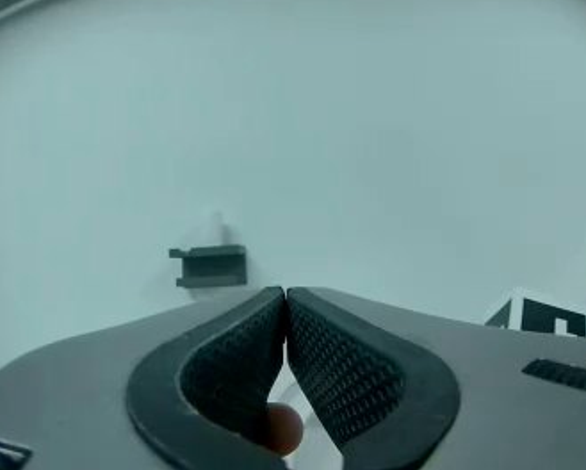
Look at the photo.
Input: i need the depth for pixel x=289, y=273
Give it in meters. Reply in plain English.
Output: 0.685m.
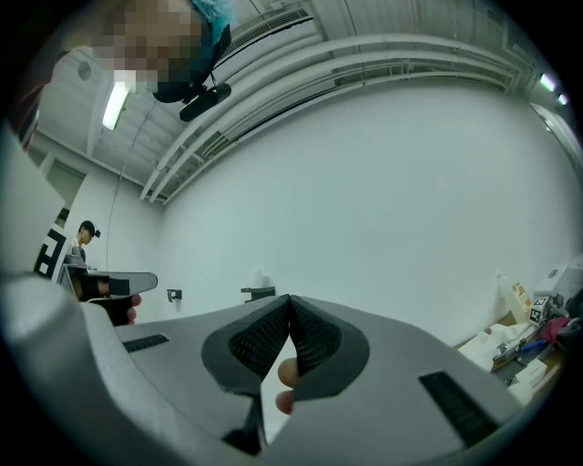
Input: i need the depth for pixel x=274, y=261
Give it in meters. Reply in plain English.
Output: 0.752m.
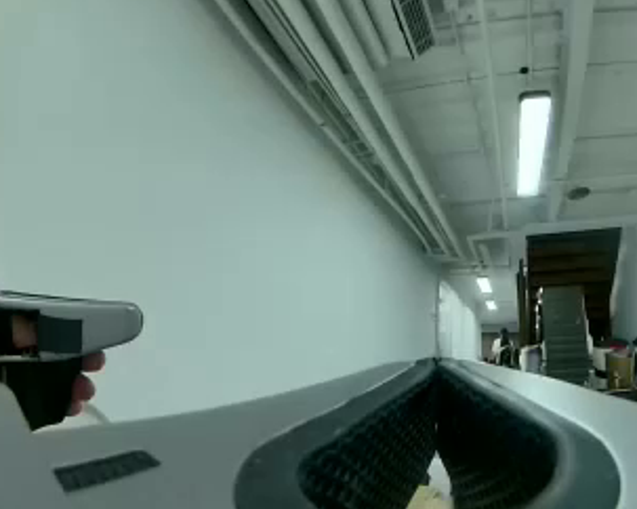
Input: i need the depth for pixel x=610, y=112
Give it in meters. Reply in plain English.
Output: 1.396m.
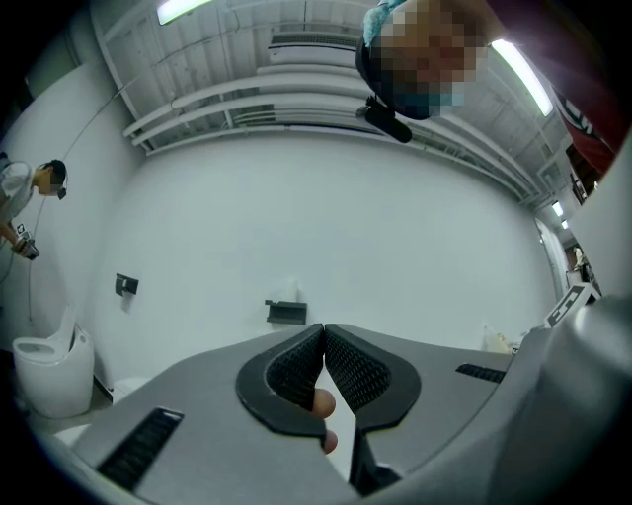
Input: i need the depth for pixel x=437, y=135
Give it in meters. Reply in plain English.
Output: 1.012m.
